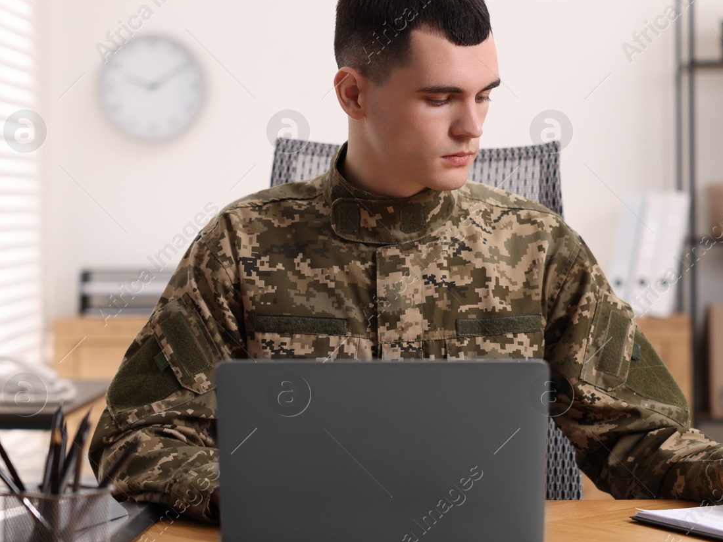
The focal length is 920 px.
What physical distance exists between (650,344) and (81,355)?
204 cm

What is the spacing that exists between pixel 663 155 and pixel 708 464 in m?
2.27

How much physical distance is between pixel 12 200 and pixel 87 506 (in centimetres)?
235

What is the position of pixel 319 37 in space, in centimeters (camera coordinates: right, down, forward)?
(-14, -78, 310)

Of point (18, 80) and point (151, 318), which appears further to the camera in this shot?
point (18, 80)

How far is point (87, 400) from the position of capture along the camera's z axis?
7.15 ft

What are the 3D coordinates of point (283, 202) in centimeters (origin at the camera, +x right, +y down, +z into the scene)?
(-12, -10, 139)

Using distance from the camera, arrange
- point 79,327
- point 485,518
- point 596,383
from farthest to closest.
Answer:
point 79,327, point 596,383, point 485,518

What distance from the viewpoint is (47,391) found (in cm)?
219

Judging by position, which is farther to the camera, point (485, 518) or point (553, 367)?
point (553, 367)

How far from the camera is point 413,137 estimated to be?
3.97ft

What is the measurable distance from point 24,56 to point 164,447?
225cm

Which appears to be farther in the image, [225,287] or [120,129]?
[120,129]

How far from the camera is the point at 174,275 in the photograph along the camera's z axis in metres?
1.32

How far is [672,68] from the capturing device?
3110mm

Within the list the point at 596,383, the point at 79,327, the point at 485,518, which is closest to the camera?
the point at 485,518

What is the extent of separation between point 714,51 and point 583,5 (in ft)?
1.59

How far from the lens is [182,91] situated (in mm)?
3138

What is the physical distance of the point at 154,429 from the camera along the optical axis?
3.73 ft

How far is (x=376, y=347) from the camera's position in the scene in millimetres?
1312

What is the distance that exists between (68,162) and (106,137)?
6.1 inches

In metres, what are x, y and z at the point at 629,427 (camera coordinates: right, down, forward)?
(0.35, 0.21, 1.20)

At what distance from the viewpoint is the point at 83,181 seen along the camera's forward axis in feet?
10.4
